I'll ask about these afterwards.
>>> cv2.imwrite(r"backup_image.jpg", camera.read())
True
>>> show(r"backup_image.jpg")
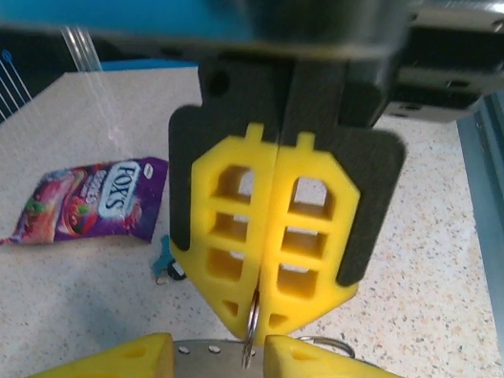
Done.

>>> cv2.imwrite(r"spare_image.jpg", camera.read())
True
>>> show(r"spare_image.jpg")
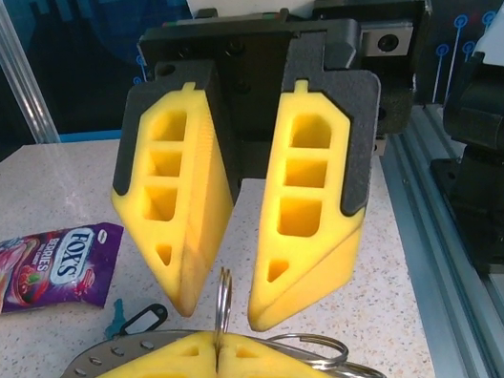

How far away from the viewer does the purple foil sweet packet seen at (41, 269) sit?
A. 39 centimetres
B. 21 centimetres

A

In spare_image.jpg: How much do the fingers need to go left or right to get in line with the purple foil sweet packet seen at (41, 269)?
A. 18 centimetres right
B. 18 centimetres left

B

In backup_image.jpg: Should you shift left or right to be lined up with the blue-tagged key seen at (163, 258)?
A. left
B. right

A

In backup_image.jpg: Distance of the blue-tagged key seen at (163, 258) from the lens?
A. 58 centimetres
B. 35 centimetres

B

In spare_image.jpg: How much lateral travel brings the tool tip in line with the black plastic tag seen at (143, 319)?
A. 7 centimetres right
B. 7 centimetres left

B

